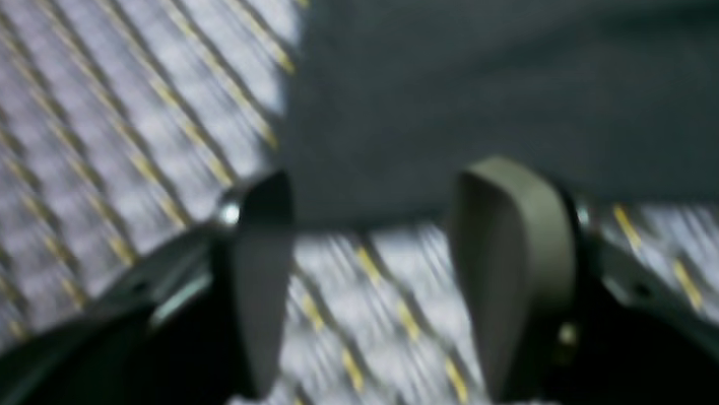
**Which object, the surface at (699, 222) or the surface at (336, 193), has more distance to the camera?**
The surface at (336, 193)

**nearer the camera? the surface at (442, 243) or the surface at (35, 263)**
The surface at (442, 243)

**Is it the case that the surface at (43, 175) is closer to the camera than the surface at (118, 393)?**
No

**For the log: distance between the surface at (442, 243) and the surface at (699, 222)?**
9 centimetres

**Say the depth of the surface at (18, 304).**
27 centimetres

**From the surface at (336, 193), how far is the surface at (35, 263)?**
15 centimetres

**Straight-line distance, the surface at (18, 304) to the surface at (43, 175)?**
7 centimetres

